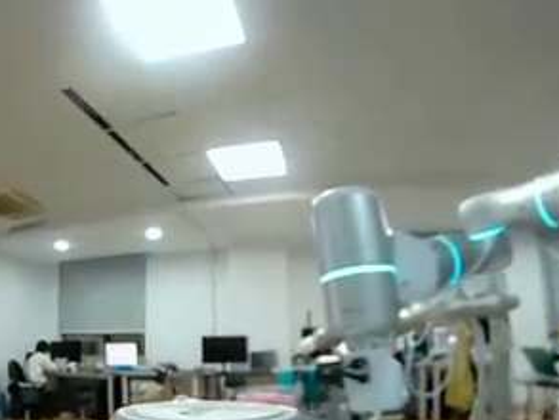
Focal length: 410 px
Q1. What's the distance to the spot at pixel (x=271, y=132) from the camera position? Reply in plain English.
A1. From the viewpoint of this photo, the spot at pixel (x=271, y=132) is 317 centimetres away.

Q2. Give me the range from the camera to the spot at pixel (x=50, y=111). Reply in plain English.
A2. The scene depth at the spot at pixel (x=50, y=111) is 246 centimetres.

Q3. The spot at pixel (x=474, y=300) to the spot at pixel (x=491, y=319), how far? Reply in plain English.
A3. The segment joining the spot at pixel (x=474, y=300) and the spot at pixel (x=491, y=319) has a length of 28 centimetres.

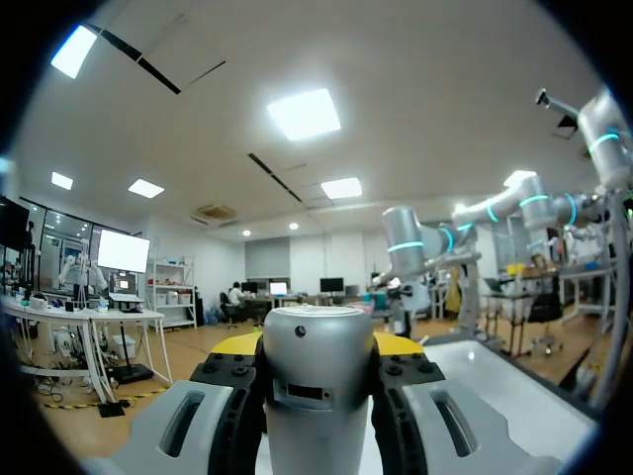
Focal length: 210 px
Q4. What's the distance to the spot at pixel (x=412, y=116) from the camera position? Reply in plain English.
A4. From the viewpoint of this photo, the spot at pixel (x=412, y=116) is 181 centimetres away.

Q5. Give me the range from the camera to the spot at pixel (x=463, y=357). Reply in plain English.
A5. The scene depth at the spot at pixel (x=463, y=357) is 46 centimetres.

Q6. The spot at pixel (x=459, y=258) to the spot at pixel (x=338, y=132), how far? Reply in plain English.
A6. The segment joining the spot at pixel (x=459, y=258) and the spot at pixel (x=338, y=132) has a length of 189 centimetres.

